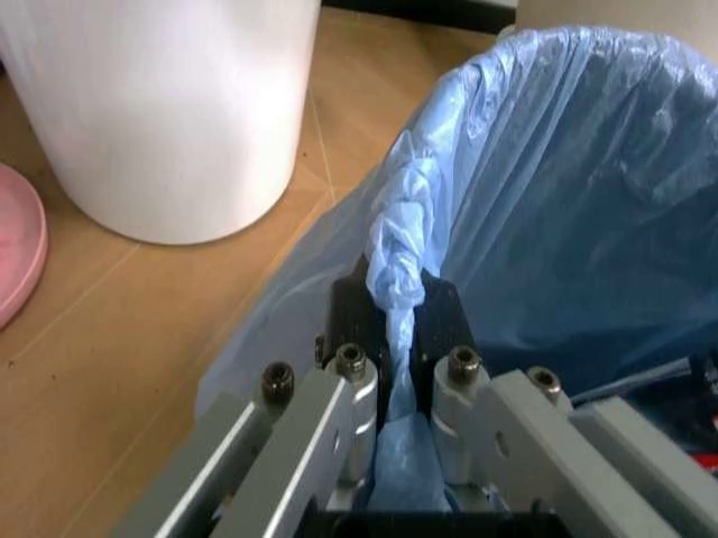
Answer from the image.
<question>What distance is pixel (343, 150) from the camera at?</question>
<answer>Pixel (343, 150) sits about 25.9in away.</answer>
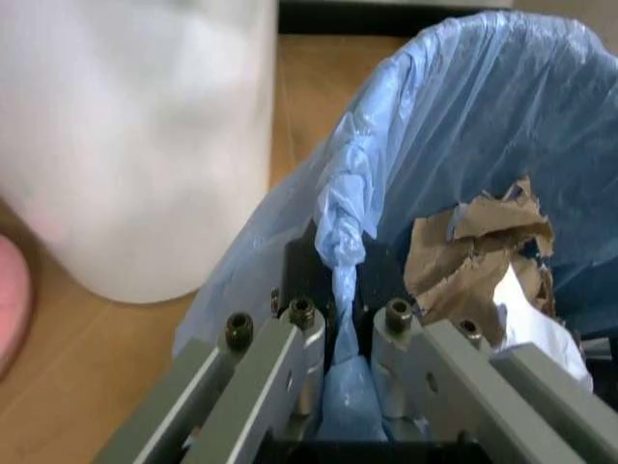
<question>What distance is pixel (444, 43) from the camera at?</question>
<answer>Pixel (444, 43) sits about 5.7in away.</answer>
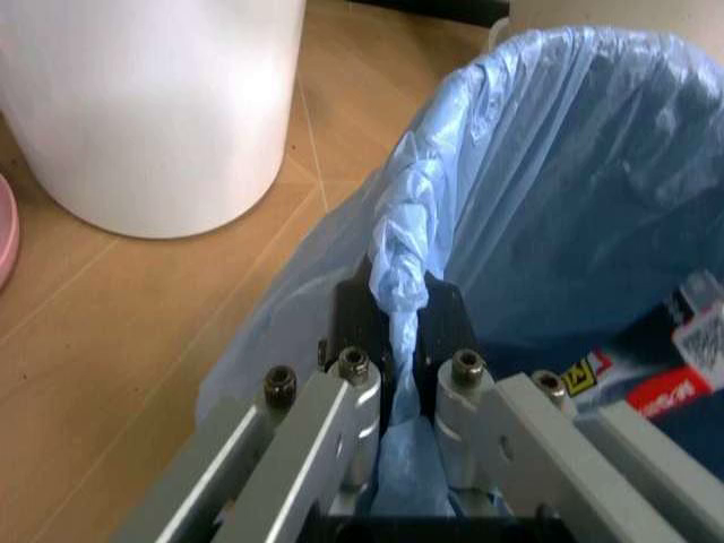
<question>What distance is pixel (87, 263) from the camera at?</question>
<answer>Pixel (87, 263) sits about 17.0in away.</answer>
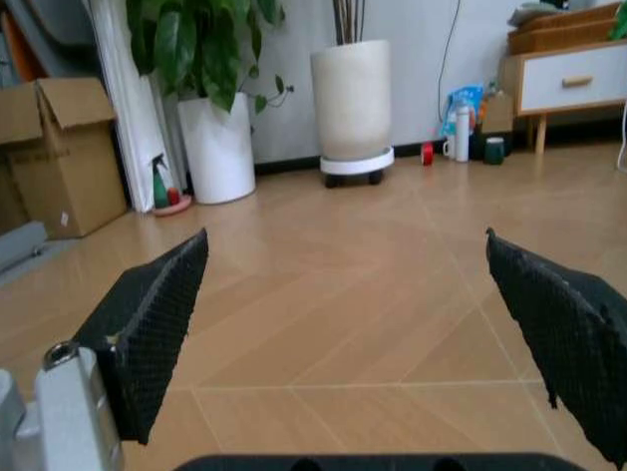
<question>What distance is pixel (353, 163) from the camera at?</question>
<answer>Pixel (353, 163) sits about 63.5in away.</answer>
